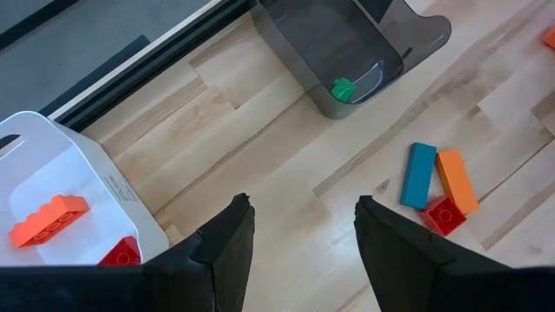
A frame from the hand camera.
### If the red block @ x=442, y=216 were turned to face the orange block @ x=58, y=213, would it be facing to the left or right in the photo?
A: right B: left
B: left

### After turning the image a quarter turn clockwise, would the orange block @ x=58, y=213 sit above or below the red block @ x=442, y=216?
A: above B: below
A: above

